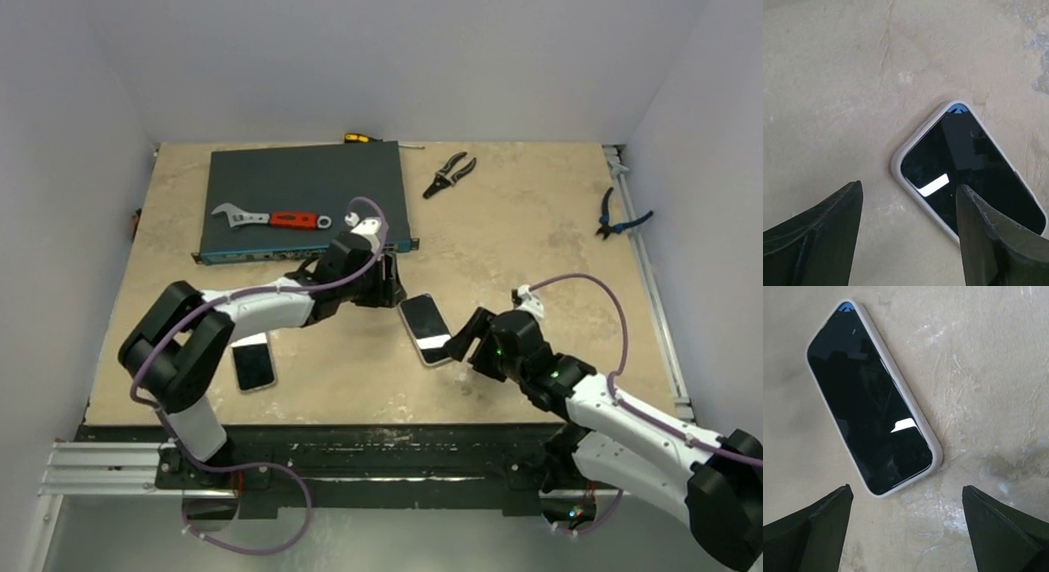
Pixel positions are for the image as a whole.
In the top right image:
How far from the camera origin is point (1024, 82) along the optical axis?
0.247 m

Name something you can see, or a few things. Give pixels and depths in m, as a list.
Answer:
- phone (970, 174): 0.219 m

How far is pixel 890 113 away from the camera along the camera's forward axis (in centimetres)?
20.0

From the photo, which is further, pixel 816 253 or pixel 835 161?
pixel 835 161

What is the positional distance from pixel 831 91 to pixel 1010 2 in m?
0.167

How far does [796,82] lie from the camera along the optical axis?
0.175m

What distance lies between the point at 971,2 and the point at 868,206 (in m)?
0.171

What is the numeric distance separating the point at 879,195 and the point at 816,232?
0.113 metres

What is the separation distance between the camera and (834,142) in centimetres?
18.6

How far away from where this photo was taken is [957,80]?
0.220 metres

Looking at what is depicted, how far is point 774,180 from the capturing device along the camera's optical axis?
0.570 feet

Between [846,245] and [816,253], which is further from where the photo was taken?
[846,245]

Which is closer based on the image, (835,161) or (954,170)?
(835,161)

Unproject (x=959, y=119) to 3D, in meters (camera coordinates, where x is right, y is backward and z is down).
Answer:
(0.039, -0.210, -0.017)

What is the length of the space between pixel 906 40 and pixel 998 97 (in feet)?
0.295

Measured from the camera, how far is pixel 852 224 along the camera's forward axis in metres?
0.133

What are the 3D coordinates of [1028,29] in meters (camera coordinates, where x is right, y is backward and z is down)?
(0.108, -0.246, -0.099)

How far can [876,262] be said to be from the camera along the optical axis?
0.201 metres
